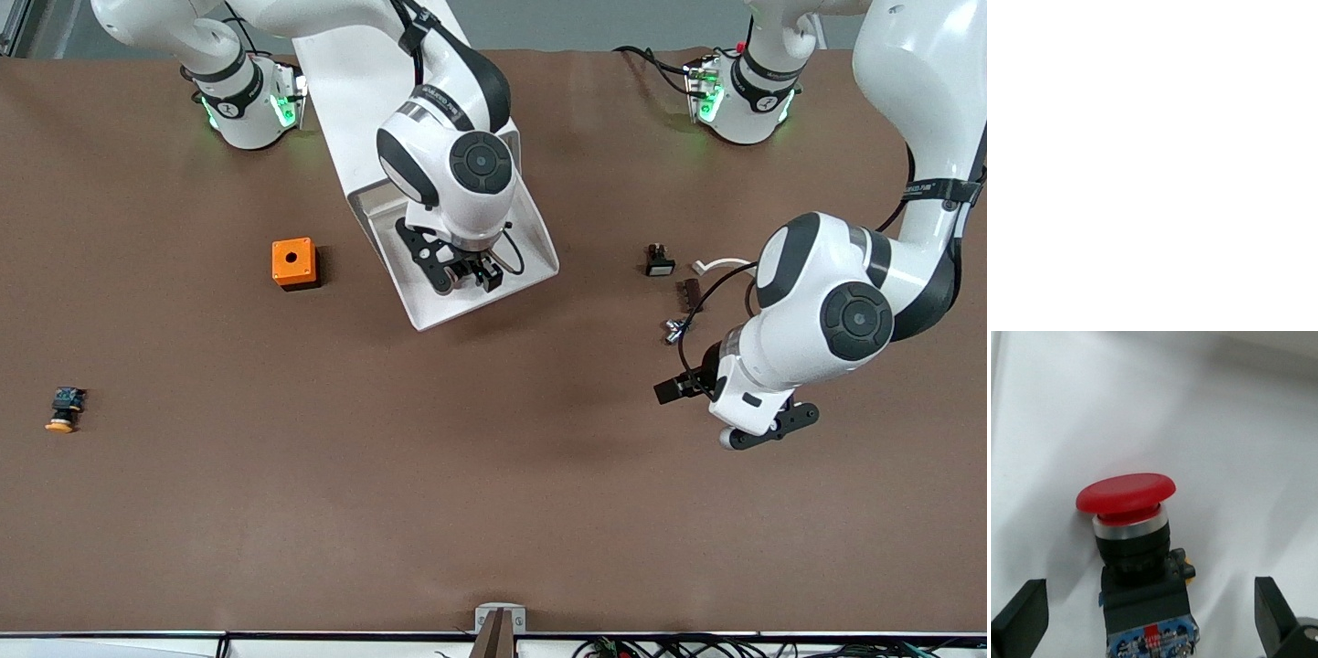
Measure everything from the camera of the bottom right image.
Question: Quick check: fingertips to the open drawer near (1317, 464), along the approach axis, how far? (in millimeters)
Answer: Looks like 16 millimeters.

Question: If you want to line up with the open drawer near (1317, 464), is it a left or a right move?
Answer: right

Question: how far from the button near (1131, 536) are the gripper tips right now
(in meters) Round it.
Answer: That's about 0.05 meters.

